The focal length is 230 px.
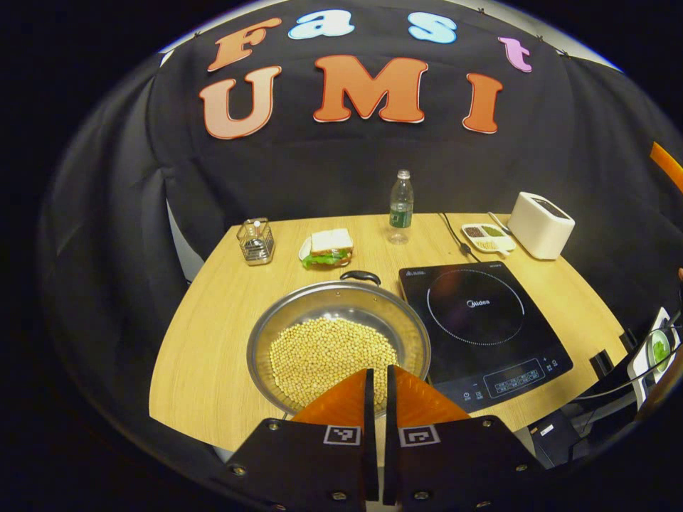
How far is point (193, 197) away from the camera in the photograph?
2.337 ft

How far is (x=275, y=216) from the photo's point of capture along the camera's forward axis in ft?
2.829

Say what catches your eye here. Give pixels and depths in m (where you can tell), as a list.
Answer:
- sandwich [329, 247]: 0.517 m
- black induction cooktop [484, 320]: 0.298 m
- white toaster [541, 224]: 0.400 m
- water bottle [401, 206]
- wide steel pot [339, 323]: 0.349 m
- divided dish [486, 236]: 0.549 m

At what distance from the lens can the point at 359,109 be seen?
22.03 inches

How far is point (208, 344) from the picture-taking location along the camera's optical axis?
345 mm

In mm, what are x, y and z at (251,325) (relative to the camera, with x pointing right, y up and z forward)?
(-175, -147, 388)

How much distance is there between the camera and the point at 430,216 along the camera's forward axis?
0.737 m

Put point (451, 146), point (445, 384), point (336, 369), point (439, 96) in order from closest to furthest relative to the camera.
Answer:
point (445, 384) < point (336, 369) < point (439, 96) < point (451, 146)

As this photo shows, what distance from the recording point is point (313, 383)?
0.264 m

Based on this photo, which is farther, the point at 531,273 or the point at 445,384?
the point at 531,273

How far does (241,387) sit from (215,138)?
32.27 inches

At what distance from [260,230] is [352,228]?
0.914ft

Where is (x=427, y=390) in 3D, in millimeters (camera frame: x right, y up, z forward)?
(44, -85, 96)

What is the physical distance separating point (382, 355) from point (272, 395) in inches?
6.73

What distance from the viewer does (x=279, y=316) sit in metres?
0.331

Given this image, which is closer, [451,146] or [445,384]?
[445,384]

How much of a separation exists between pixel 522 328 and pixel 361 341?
0.273 metres

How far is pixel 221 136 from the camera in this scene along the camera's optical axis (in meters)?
0.596
